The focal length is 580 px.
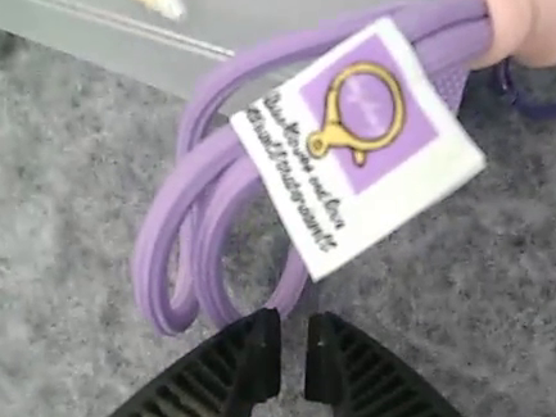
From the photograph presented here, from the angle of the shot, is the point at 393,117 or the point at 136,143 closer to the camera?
the point at 393,117

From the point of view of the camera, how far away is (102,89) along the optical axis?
0.15m

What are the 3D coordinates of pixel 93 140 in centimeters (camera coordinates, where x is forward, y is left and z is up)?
(14.6, 4.4, 1.6)

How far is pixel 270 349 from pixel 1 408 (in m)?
0.07

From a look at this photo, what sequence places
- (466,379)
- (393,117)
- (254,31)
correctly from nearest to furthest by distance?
(393,117) → (466,379) → (254,31)

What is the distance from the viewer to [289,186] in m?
0.10

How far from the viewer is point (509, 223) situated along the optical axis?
13.3 cm

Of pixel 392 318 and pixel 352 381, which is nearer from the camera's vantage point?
pixel 352 381

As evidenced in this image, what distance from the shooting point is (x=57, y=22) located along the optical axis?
15.2 cm

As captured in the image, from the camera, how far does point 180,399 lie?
99 millimetres

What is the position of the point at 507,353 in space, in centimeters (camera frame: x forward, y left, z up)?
(12.8, -5.3, -3.3)

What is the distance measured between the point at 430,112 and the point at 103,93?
0.09m

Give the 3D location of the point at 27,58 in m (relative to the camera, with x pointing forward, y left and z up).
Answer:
(0.151, 0.061, 0.037)

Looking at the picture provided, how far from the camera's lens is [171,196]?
0.353 ft

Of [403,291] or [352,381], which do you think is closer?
[352,381]

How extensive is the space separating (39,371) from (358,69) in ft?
0.33

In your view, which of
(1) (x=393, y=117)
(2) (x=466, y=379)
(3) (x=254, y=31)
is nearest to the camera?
(1) (x=393, y=117)

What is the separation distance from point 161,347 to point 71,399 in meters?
0.02

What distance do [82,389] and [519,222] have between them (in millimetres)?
109

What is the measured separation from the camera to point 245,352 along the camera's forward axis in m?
0.11

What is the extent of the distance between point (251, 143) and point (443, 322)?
0.06 meters

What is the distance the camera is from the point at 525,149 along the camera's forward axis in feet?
0.45

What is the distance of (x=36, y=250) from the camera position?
0.466 ft
